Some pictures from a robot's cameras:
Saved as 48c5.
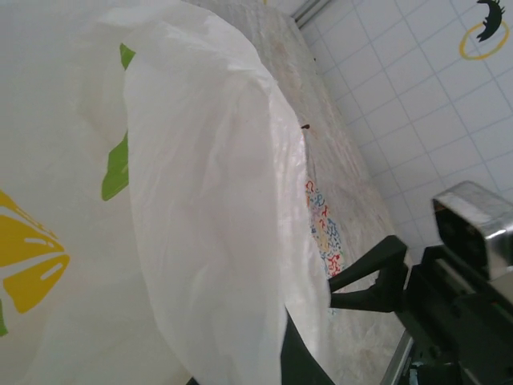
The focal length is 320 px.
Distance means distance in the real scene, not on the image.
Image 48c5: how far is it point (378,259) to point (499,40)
624 millimetres
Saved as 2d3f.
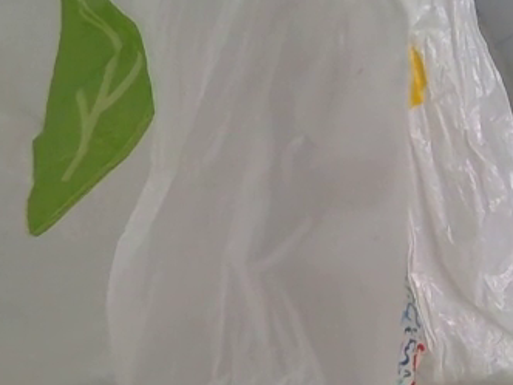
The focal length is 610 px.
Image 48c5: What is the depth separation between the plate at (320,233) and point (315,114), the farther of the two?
159 millimetres
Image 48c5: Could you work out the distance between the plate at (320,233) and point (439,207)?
299 millimetres
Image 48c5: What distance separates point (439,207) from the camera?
181 millimetres
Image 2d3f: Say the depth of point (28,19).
300 millimetres
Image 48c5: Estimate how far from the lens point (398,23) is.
684 millimetres
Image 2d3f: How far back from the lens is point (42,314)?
248 millimetres
